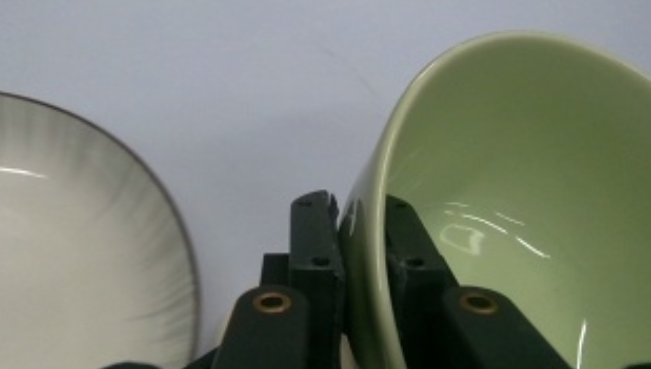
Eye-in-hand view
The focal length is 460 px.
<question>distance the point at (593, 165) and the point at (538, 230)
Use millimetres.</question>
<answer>Looks like 27 millimetres.</answer>
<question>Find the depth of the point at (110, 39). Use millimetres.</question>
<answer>Maybe 250 millimetres.</answer>
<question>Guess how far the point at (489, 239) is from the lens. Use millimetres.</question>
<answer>I'd estimate 147 millimetres.</answer>
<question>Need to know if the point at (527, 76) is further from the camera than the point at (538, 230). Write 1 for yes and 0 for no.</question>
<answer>0</answer>
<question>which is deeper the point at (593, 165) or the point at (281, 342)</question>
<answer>It's the point at (593, 165).</answer>
